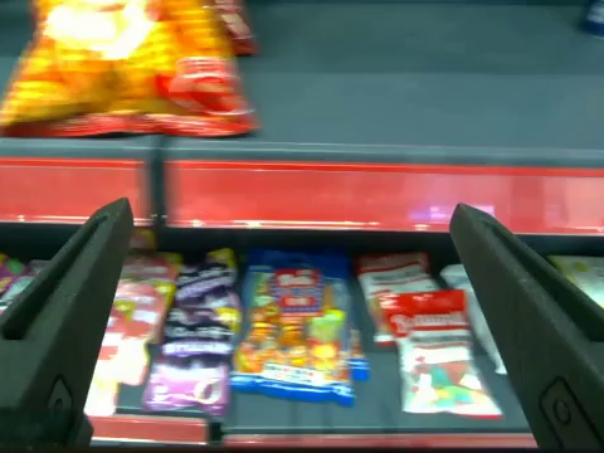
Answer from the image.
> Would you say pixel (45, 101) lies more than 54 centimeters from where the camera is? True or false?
False
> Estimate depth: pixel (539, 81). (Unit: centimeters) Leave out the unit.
32.5
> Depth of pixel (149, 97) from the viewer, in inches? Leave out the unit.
8.9
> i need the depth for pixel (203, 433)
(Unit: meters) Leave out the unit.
0.505
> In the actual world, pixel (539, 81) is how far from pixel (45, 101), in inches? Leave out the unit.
13.1
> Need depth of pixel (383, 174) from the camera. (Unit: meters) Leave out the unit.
0.235
